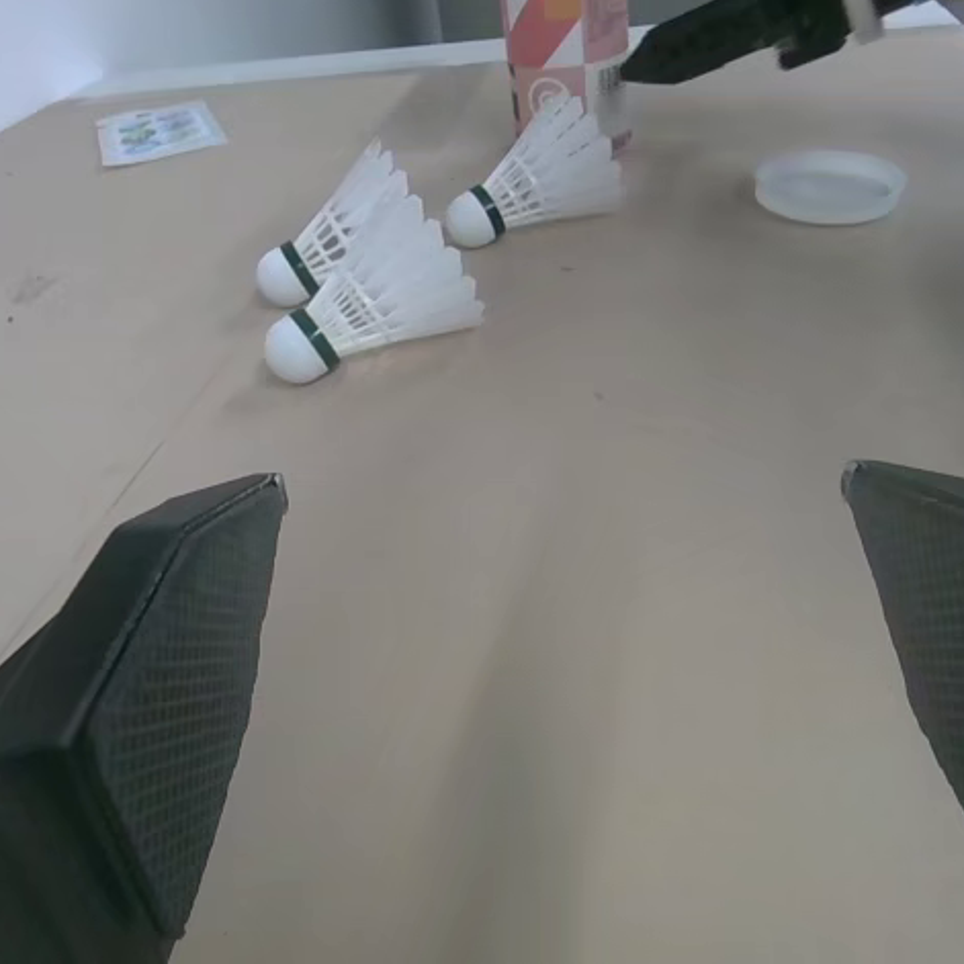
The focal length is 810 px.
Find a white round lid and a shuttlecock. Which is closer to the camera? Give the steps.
White round lid: at (811, 187), depth ~ 38.9 cm
Shuttlecock: at (293, 269), depth ~ 33.9 cm
Compare the depths: 33.9 < 38.9
Answer: shuttlecock
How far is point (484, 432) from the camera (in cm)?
26.9
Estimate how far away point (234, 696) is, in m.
0.081
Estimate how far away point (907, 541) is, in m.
0.087
